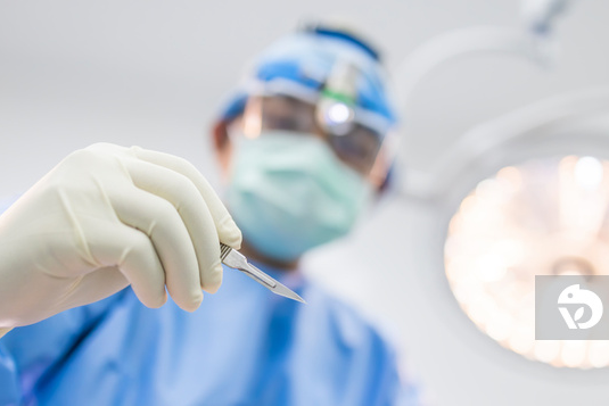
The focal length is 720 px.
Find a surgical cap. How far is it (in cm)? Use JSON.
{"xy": [313, 71], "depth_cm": 83.7}
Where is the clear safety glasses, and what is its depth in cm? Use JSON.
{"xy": [309, 123], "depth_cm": 82.3}
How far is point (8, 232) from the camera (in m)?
0.448
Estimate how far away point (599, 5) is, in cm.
111.6
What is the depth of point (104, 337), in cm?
64.9
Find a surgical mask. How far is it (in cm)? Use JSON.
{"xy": [291, 193], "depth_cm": 76.6}
